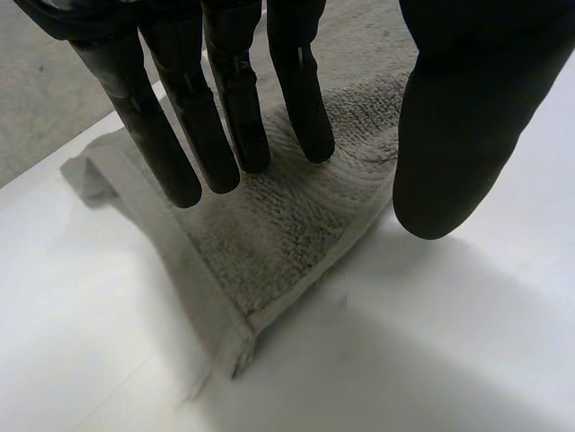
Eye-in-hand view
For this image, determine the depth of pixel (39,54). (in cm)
51.0 centimetres from the camera.
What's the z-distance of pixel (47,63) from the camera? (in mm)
The camera is 518 millimetres from pixel (47,63).
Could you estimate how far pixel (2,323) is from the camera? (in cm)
About 21.4 centimetres from the camera.
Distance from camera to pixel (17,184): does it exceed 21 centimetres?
yes
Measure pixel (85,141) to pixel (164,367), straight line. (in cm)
Around 44.6 centimetres.
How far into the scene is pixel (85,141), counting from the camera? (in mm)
Roughly 506 millimetres from the viewpoint.
